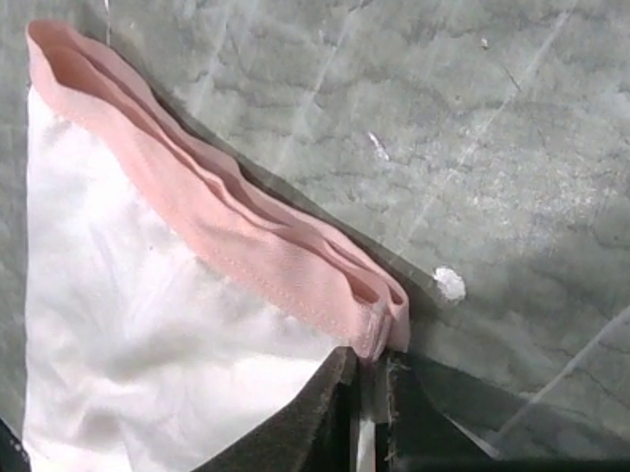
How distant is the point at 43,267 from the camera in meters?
0.243

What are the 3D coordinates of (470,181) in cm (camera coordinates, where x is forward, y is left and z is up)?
(12.3, -2.8, 1.0)

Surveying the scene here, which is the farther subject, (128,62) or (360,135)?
(128,62)

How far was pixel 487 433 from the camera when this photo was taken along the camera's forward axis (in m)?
0.137

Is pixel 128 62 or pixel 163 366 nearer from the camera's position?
pixel 128 62

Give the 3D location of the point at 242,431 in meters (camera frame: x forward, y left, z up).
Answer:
(0.189, 0.019, -0.054)

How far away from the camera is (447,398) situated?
142 millimetres

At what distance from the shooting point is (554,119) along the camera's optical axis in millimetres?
108

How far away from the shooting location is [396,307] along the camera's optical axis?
0.460ft

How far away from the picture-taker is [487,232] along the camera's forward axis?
0.404ft

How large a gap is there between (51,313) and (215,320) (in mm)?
96

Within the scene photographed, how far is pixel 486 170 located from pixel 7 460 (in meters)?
0.370

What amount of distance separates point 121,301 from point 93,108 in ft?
0.187

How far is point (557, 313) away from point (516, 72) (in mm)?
42

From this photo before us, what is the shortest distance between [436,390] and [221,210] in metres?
0.064

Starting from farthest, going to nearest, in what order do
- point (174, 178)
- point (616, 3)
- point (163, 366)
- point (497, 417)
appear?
point (163, 366) > point (174, 178) > point (497, 417) > point (616, 3)

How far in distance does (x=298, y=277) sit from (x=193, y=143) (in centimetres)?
4.5

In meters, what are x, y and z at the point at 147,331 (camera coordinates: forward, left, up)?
(0.202, 0.047, -0.027)

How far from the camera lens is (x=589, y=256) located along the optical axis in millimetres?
110

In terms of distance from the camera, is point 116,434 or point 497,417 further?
point 116,434

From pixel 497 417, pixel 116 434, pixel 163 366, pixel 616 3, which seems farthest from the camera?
pixel 116 434

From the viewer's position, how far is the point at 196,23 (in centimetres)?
16.5

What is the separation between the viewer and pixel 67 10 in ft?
0.668
